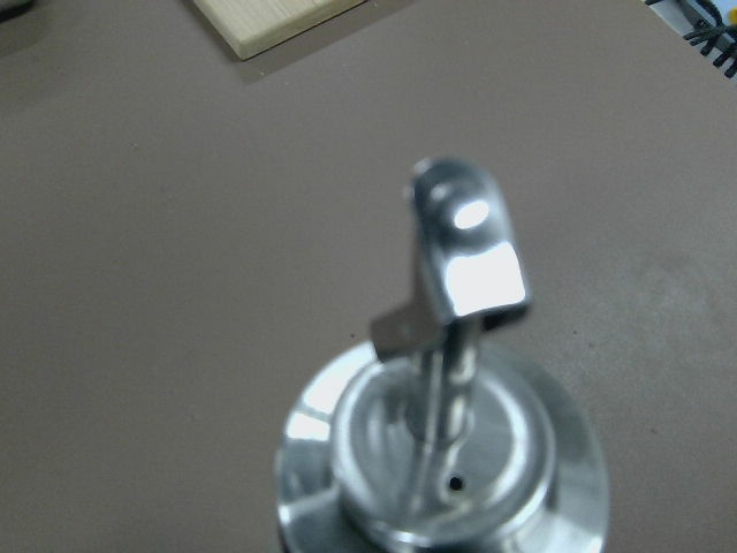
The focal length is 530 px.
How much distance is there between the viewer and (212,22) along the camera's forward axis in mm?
379

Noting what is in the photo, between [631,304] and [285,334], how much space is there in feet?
0.677

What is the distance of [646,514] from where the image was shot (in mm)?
275

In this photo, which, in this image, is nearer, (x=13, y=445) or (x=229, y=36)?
(x=13, y=445)

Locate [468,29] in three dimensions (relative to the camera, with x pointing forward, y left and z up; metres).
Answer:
(0.396, -0.073, 0.183)

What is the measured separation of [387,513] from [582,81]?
342mm

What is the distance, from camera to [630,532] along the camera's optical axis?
10.67 inches

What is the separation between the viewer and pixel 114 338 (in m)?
0.293

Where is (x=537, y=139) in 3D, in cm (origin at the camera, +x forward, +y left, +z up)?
(36.1, -11.3, 9.2)

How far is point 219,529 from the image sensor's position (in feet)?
0.855

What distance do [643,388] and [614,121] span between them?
0.186 meters

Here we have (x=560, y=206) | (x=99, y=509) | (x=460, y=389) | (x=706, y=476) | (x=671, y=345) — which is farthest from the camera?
(x=560, y=206)

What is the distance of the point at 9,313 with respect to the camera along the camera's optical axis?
29.4 cm

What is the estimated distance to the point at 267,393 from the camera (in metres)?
0.287

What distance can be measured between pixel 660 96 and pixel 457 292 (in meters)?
0.359

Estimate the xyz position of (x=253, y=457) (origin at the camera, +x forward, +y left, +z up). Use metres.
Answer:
(0.274, 0.060, -0.094)

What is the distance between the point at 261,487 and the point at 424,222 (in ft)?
0.677

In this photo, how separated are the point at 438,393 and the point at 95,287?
0.237m

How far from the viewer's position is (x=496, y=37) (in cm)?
39.5

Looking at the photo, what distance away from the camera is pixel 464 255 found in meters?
0.110

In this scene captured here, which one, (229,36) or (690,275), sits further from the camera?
(229,36)

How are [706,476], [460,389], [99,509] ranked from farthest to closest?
[706,476]
[99,509]
[460,389]

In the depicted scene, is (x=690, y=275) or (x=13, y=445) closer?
(x=13, y=445)
